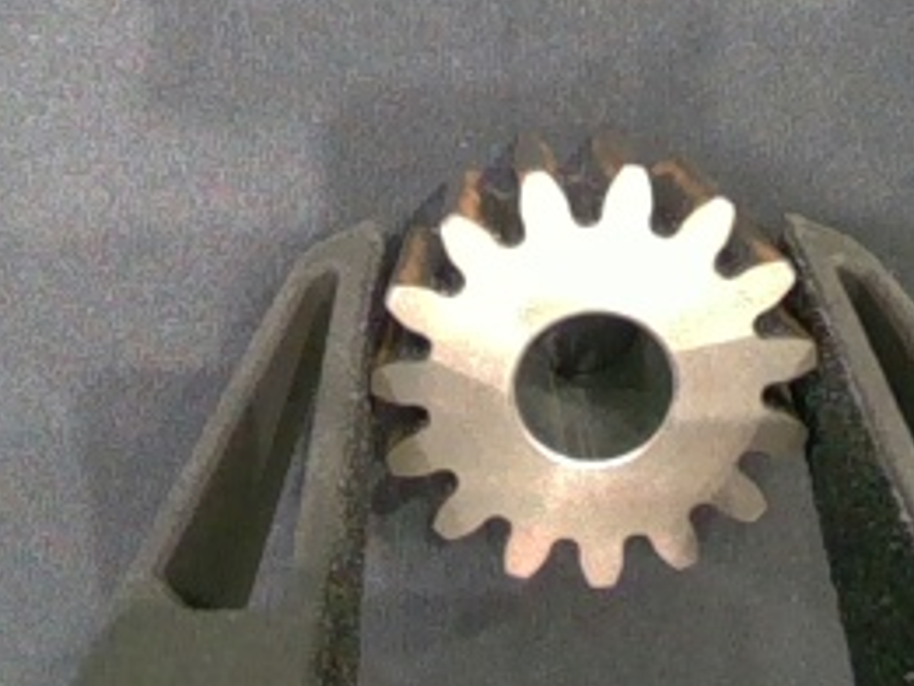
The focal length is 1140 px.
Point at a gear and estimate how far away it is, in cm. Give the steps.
Position in the image: (600, 369)
Edges: (571, 540), (624, 152)
Span in pixels = √((624 - 571)² + (540 - 152)²) = 392 px
Real span ≈ 3.8 cm
Depth = focal length × real span / span in pixels = 1140 × 3.8 / 392 = 11.1 cm
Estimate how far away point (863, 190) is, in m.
0.124
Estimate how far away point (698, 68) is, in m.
0.120
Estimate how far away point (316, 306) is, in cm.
10.7
